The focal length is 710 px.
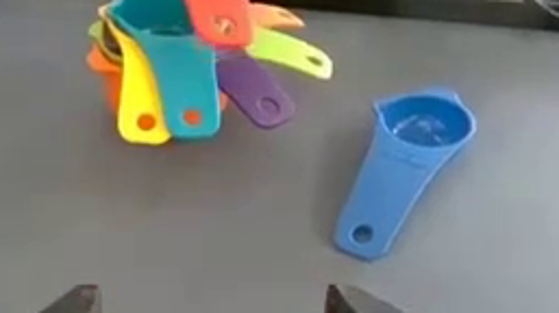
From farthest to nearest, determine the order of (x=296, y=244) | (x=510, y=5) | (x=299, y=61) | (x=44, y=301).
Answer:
(x=510, y=5) > (x=299, y=61) > (x=296, y=244) > (x=44, y=301)

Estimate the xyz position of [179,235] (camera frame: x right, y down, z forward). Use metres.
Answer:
(-0.054, 0.042, 0.378)

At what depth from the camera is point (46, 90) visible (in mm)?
479

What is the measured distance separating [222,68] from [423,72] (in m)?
0.174

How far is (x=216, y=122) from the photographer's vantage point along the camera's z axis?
1.304 feet

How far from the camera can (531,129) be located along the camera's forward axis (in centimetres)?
46.9

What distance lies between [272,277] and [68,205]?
124 millimetres

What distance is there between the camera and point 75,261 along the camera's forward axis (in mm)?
358

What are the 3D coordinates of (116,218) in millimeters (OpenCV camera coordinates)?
(-91, 34, 385)

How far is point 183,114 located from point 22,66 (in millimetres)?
180

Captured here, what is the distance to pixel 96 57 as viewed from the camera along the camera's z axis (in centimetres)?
43.1

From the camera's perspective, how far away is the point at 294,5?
577 millimetres

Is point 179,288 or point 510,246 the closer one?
point 179,288

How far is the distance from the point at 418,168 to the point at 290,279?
9.8 cm

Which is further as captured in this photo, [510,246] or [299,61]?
[299,61]

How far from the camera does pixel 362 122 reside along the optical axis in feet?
1.528

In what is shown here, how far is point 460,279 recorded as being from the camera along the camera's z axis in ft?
1.204

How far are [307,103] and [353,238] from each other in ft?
0.423

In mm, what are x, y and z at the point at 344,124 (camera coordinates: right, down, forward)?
(39, -19, 463)

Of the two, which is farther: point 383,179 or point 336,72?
point 336,72

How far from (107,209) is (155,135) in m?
0.050

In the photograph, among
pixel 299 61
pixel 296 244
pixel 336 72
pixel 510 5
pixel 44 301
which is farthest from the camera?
pixel 510 5

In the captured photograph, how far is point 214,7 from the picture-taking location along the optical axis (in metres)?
0.366
